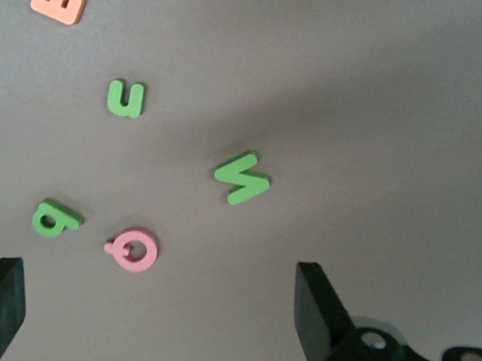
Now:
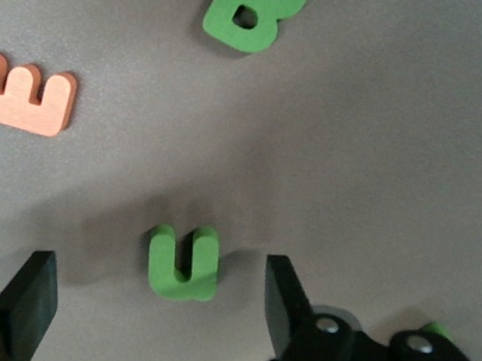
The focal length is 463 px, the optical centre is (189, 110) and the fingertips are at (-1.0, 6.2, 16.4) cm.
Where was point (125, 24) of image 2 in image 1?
out of view
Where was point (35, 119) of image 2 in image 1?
[62, 15]
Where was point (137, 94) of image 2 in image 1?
[113, 10]
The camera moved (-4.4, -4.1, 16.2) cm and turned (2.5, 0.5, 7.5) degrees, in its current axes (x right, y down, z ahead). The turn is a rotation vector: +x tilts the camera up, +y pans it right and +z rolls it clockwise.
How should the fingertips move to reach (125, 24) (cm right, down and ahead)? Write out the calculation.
In image 1: out of view, so can't triangulate
Depth by eye ~ 14.7 cm
Right of the camera = (x - centre x) * depth / focal length = (125 - 189) * 14.7 / 463 = -2.0 cm
Down from the camera = (y - centre y) * depth / focal length = (24 - 110) * 14.7 / 463 = -2.7 cm
From the fingertips = (right, down, depth) - fingertips = (-2.0, -2.7, 14.7) - (-1.0, 6.2, 16.4) = (-1.0, -8.9, -1.7) cm
Would closing now pinch that exact spot? no
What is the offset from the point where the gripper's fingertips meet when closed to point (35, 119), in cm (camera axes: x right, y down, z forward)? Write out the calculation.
In image 1: (62, 15)
Lens distortion: small
Without the rotation = (62, 15) rotated by (-2.5, -0.5, -7.5) degrees = (49, 53)
Parallax in y = 53 - 119 = -66 px
Pixels from centre = 53 - 110 = -57 px
Depth = (focal length * move down - pixels from centre * move ahead) / parallax = (463 * (-4.1) - (-57) * 16.2) / (-66) = (-1898.3 - (-923.4)) / (-66) = -974.9 / (-66) = 14.8 cm
Right of the camera = (x - centre x) * depth / focal length = (35 - 189) * 14.8 / 463 = -4.9 cm
Down from the camera = (y - centre y) * depth / focal length = (119 - 110) * 14.8 / 463 = 0.3 cm
From the fingertips = (right, down, depth) - fingertips = (-4.9, 0.3, 14.8) - (-1.0, 6.2, 16.4) = (-3.9, -5.9, -1.6) cm
Would closing now pinch that exact spot? no
